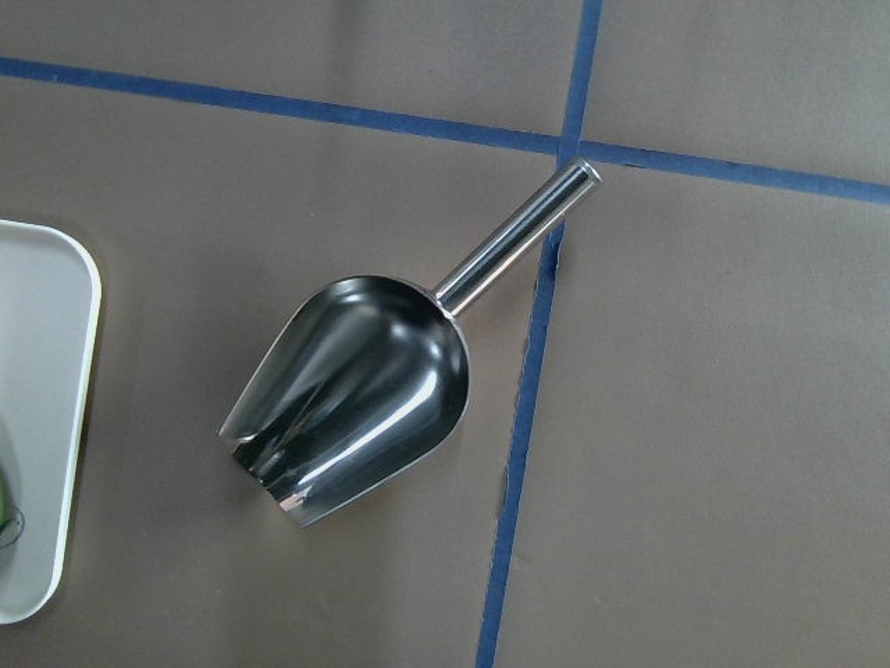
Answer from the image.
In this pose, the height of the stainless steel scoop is 2.2 inches.
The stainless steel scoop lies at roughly 12.9 inches from the camera.
